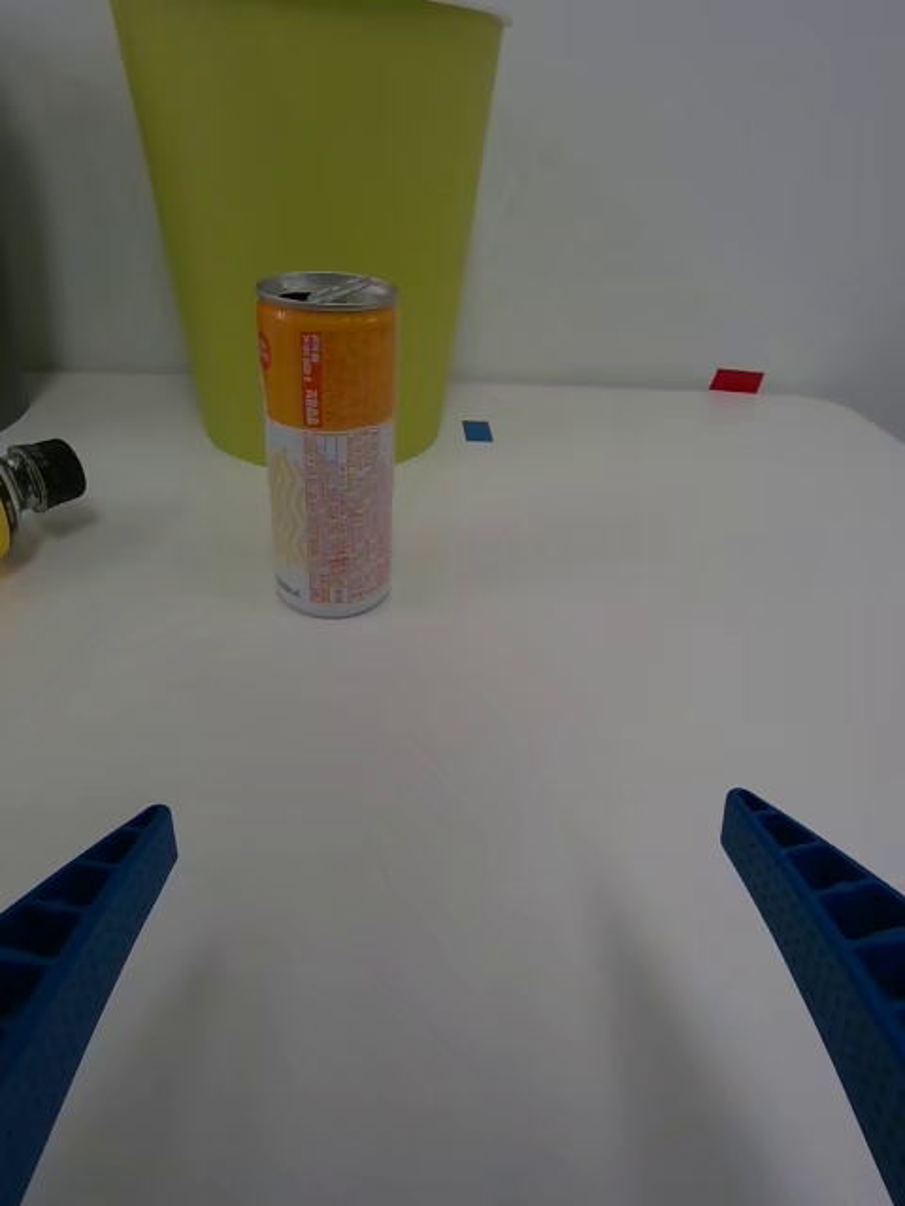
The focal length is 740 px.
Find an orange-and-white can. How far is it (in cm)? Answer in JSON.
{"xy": [329, 447], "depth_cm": 27.7}
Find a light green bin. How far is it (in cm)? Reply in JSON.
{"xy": [310, 208], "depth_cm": 35.5}
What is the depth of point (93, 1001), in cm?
10.5
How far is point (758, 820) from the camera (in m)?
0.129
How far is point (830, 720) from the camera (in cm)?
29.4
